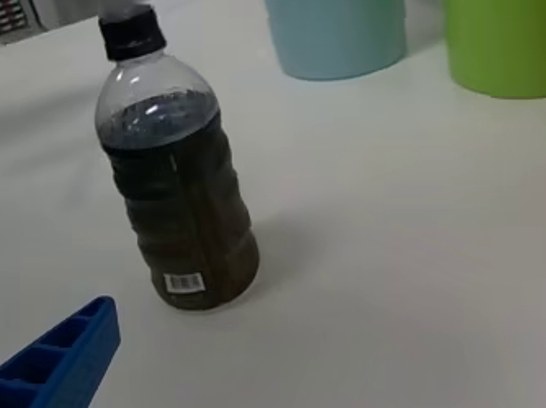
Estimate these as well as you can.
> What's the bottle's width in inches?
2.6in
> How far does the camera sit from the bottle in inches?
13.8in
